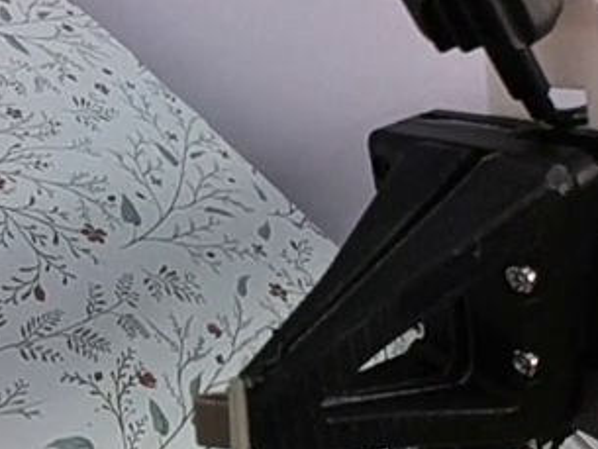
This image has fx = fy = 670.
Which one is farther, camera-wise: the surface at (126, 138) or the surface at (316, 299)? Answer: the surface at (126, 138)
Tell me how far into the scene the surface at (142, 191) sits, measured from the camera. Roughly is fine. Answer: 510 mm
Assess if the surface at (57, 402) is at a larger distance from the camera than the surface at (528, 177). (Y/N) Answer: Y
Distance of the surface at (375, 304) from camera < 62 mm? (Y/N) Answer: N
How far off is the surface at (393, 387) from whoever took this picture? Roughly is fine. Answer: 145 mm
